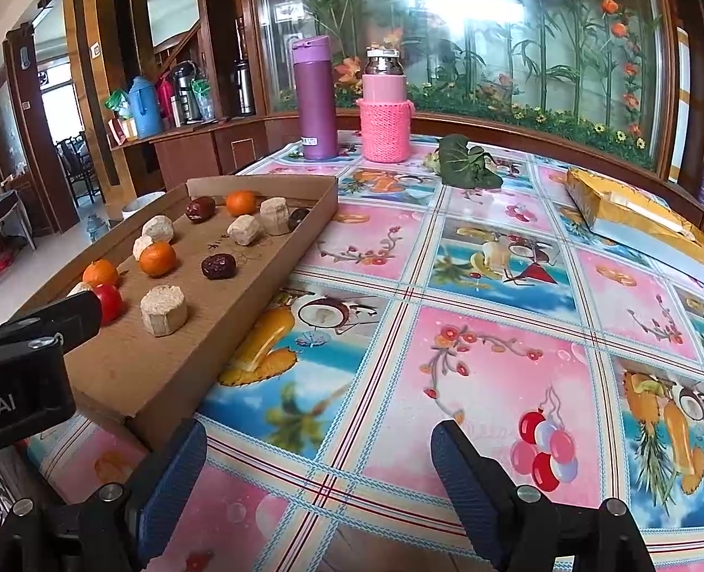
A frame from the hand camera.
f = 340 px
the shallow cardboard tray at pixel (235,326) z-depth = 7 inches
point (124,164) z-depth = 66 inches
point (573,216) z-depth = 15 inches
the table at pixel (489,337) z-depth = 8 inches
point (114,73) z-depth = 54 inches
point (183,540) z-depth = 4 inches
